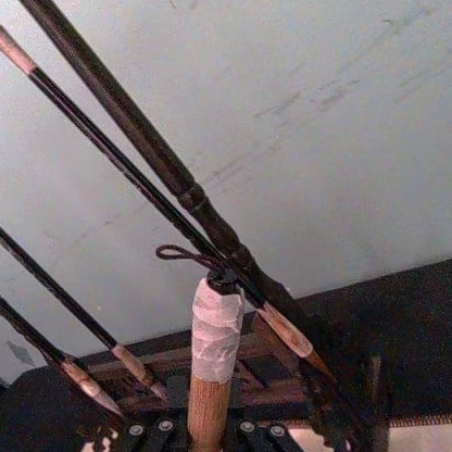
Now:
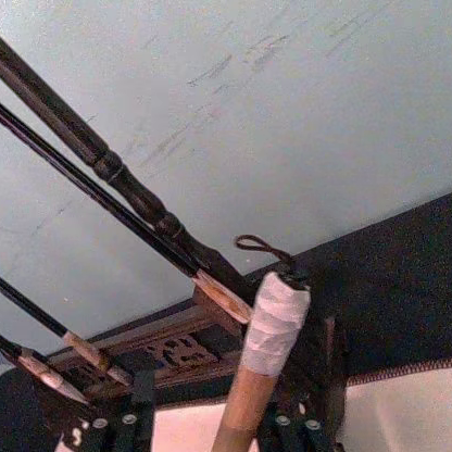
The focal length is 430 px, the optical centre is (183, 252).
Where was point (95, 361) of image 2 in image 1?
[140, 375]
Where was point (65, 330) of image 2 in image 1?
[115, 343]
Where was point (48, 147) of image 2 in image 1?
[140, 175]
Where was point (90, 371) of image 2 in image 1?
[129, 383]
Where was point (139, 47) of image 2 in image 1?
[210, 78]
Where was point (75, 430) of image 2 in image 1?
[105, 440]
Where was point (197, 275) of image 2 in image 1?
[263, 307]
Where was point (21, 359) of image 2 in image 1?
[63, 365]
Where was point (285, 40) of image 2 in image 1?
[354, 84]
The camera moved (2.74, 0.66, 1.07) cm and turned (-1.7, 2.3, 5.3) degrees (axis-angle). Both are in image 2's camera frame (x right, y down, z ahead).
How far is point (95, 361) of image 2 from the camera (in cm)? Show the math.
Match in image 1: (140, 375)
Lens distortion: small
Without the rotation = (140, 375) rotated by (1.7, -2.3, -5.3) degrees = (134, 366)
Shift in x = 134 − 95 = 39 px
Pixels from centre = 134 − 183 = -49 px
Depth = (focal length × move right − pixels from centre × move ahead) ÷ shift = (430 × 2.74 − (-49) × 1.07) ÷ 39 = (1178.2 − (-52.43)) ÷ 39 = 1230.63 ÷ 39 = 31.6 cm
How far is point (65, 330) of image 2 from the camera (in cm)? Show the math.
Match in image 1: (115, 343)
Lens distortion: small
Without the rotation = (115, 343) rotated by (1.7, -2.3, -5.3) degrees = (106, 337)
Shift in x = 106 − 65 = 41 px
Pixels from centre = 106 − 183 = -77 px
Depth = (focal length × move right − pixels from centre × move ahead) ÷ shift = (430 × 2.74 − (-77) × 1.07) ÷ 41 = (1178.2 − (-82.39)) ÷ 41 = 1260.59 ÷ 41 = 30.7 cm
